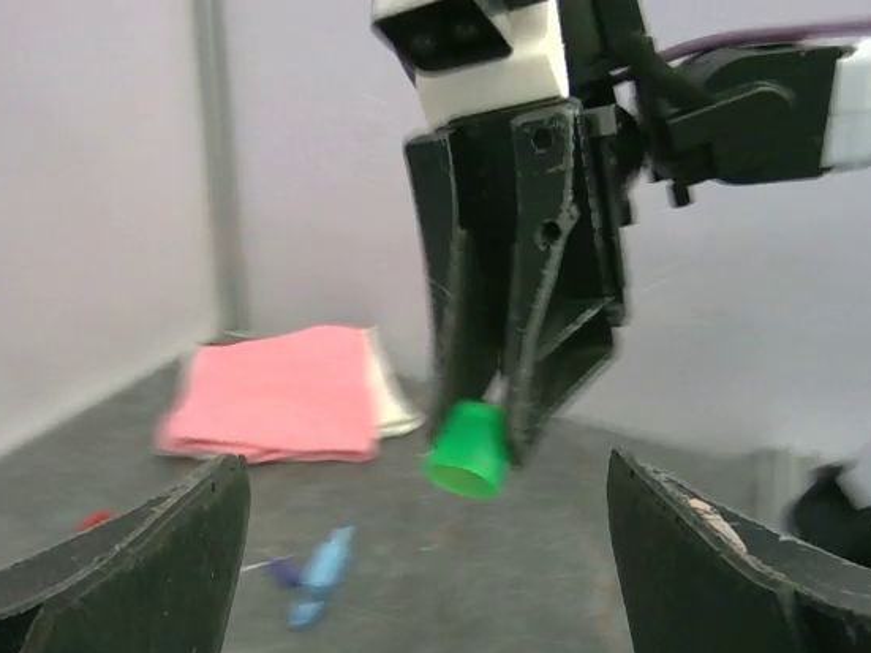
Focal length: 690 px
How far should the hand move laterally to line up with the blue marker near (329, 560), in millimetres? Return JSON. Count left as positive. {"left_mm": 83}
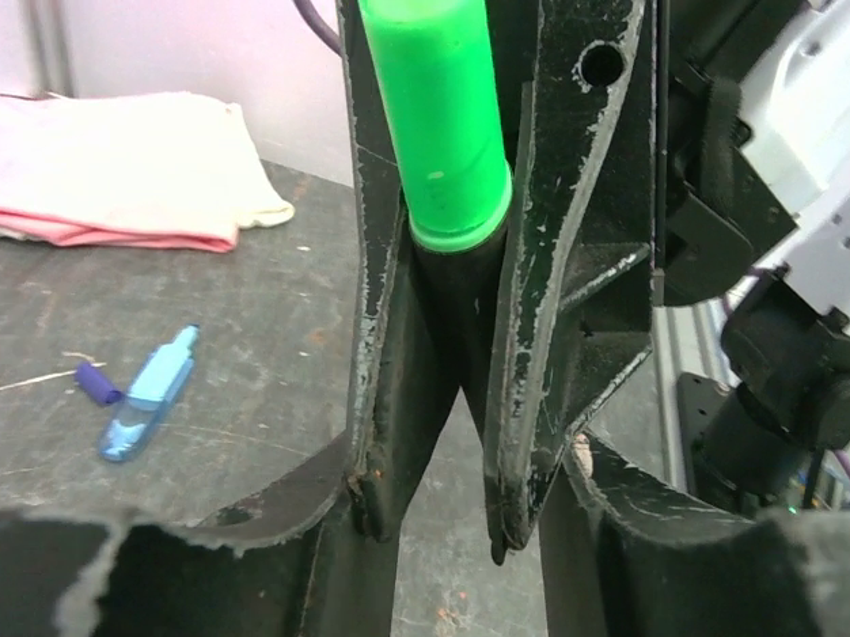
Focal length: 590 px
How far should the hand move laterally to line up with the purple cap near (94, 383), in millimetres? Return JSON. Positive means left. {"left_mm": 220}
